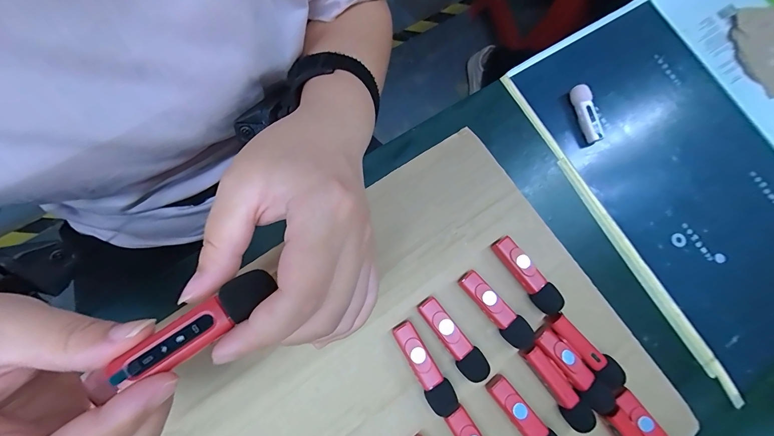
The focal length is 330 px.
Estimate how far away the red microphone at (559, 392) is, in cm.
23.6
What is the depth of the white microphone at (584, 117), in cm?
35.5
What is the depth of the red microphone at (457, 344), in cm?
23.8
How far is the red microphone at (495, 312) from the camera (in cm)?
24.4
